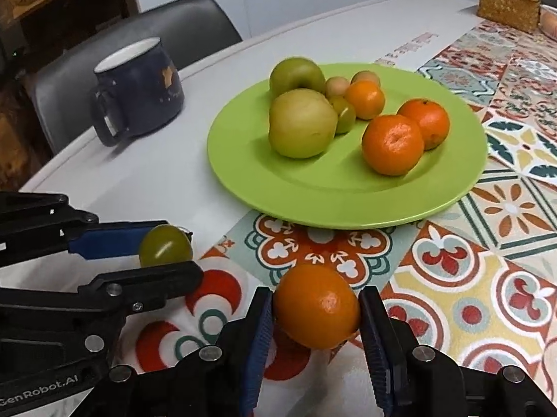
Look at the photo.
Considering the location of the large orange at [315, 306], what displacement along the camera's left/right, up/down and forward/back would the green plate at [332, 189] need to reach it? 1.0 centimetres left, 4.7 centimetres down and 9.7 centimetres back.
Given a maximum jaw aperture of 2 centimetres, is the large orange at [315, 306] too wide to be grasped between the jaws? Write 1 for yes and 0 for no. 1
